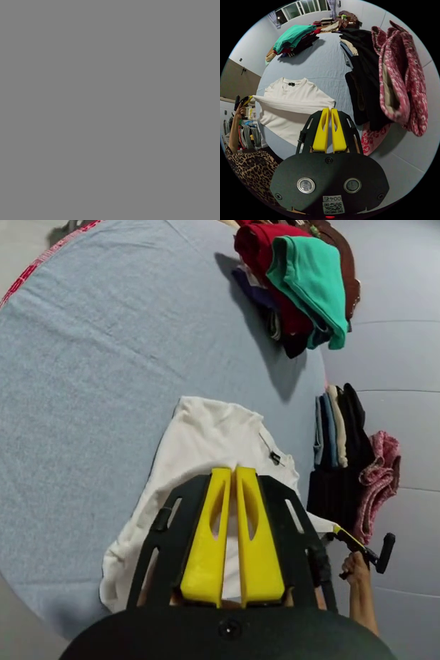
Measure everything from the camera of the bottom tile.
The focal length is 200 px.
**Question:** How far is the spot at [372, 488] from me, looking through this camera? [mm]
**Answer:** 603 mm

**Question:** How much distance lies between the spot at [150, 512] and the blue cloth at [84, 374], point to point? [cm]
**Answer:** 17.4 cm

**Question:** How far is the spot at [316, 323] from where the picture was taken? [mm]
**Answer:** 379 mm

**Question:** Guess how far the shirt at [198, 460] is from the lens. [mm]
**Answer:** 284 mm

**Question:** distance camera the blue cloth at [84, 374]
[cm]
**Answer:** 18.4 cm

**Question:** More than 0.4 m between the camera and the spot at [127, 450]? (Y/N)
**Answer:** N

